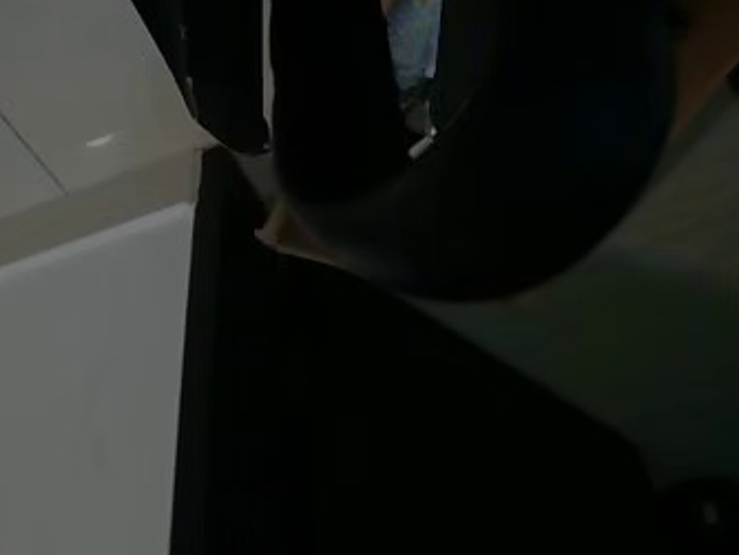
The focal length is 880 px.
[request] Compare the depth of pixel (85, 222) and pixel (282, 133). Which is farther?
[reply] Pixel (85, 222).
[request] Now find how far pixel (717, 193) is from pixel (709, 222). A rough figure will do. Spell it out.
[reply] Four centimetres.
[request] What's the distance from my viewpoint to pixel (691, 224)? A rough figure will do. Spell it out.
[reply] Ninety-five centimetres.
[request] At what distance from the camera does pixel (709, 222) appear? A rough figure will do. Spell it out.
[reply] Ninety-five centimetres.
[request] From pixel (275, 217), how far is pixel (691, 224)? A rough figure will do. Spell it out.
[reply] Forty-seven centimetres.
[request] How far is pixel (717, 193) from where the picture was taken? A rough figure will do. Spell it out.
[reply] Ninety-three centimetres.
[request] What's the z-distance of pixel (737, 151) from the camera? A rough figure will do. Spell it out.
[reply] Eighty-nine centimetres.
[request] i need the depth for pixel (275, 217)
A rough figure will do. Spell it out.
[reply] Seventy-four centimetres.
